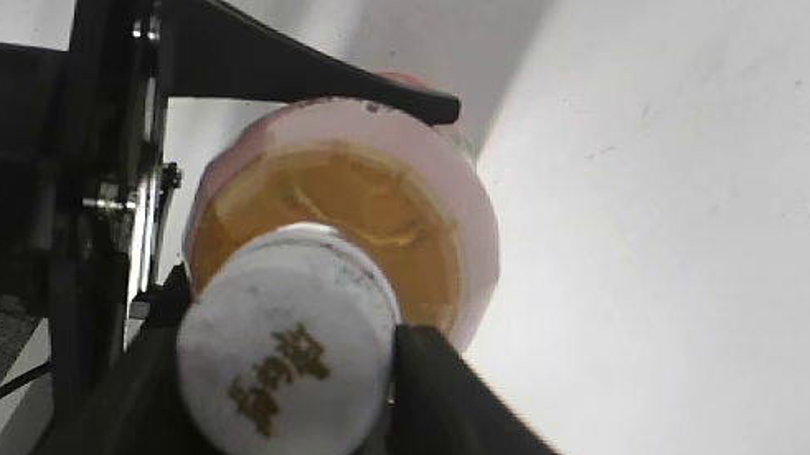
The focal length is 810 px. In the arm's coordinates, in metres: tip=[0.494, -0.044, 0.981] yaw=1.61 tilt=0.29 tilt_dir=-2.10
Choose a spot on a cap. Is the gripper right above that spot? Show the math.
Cap: at (289, 368)
Spot straight below the gripper: (289, 390)
Offset right in the image ≈ 0.003 m
Offset up in the image ≈ 0.012 m
Image right, in the arm's axes = (cos(yaw), sin(yaw)) = (cos(1.61), sin(1.61)) = (-0.039, 0.999)
Image up, in the arm's axes = (-sin(yaw), cos(yaw)) = (-0.999, -0.039)
Move = offset right * image right + offset up * image up = 0.003 * (-0.039, 0.999) + 0.012 * (-0.999, -0.039) = (-0.012, 0.003) m
Goal = tip + move = (0.494, -0.044) + (-0.012, 0.003) = (0.482, -0.041) m
Length of the move = sqrt((-0.012)^2 + 0.003^2) = 0.012 m
Lined up (within 0.02 m)? 0.012 < 0.02, so yes
